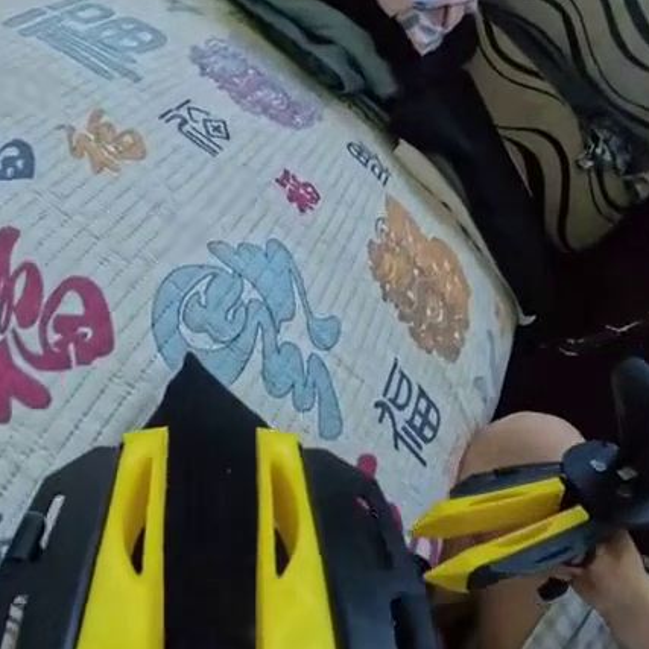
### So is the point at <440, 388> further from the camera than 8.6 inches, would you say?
yes

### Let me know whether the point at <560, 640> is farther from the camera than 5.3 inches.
yes

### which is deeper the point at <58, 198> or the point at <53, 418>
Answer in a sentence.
It would be the point at <58, 198>.

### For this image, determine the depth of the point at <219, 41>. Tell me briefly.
About 18.4 inches from the camera.

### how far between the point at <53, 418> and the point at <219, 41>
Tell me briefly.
approx 19.1 inches

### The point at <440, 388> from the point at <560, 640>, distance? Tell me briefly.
Straight line: 11.4 inches.

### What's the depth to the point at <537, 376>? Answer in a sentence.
That's 27.5 inches.

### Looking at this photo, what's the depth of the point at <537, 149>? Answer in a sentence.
Its depth is about 30.2 inches.

